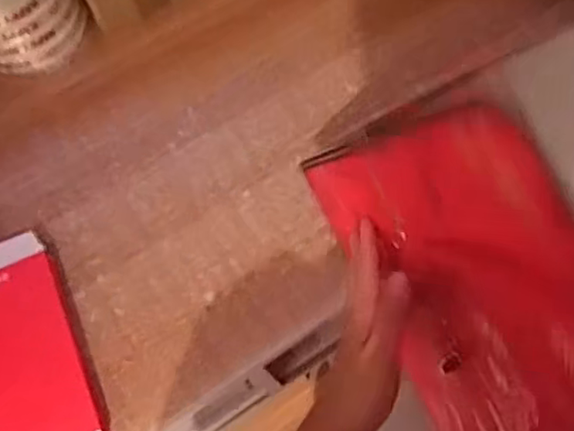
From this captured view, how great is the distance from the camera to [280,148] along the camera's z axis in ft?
2.172

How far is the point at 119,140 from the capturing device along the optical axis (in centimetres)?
69.2

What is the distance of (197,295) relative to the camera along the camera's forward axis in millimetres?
611

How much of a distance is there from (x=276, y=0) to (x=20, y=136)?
1.096 feet

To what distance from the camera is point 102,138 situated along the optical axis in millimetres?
696

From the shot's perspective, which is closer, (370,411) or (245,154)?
(370,411)

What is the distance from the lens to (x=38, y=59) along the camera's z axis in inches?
28.61

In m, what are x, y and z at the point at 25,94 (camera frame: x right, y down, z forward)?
(-0.295, -0.139, 0.722)

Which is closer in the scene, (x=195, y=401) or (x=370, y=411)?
(x=370, y=411)

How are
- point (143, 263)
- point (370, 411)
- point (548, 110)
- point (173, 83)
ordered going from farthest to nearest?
point (173, 83), point (143, 263), point (548, 110), point (370, 411)

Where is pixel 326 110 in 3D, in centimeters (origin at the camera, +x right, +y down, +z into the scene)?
(4.6, -11.8, 67.5)

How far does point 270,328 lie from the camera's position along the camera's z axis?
581 mm

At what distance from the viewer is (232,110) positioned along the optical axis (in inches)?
27.21

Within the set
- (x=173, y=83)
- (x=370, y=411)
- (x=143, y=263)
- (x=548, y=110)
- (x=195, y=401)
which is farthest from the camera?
(x=173, y=83)

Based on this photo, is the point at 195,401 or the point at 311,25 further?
the point at 311,25

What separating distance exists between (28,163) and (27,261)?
0.398ft

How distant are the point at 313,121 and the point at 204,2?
0.693 ft

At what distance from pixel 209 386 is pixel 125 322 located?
107mm

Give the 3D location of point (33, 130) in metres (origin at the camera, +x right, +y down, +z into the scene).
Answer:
(-0.279, -0.095, 0.703)

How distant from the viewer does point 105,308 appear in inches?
24.07

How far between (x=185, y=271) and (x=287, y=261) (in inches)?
4.09

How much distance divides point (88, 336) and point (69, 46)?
35.3 centimetres

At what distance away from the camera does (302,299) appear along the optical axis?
0.590 m
